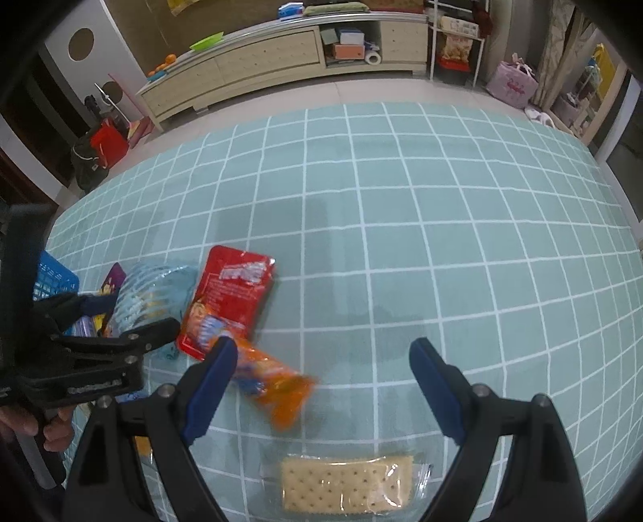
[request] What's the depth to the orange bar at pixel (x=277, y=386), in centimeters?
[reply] 11.8 cm
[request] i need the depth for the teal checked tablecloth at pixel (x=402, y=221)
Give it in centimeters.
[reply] 17.2 cm
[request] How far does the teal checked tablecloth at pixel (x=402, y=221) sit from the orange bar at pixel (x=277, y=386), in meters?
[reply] 0.137 m
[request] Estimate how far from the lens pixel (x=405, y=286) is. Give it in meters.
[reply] 0.153 m
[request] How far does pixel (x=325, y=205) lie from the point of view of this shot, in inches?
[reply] 7.4 in
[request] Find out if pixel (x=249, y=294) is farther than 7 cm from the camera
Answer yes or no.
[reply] yes
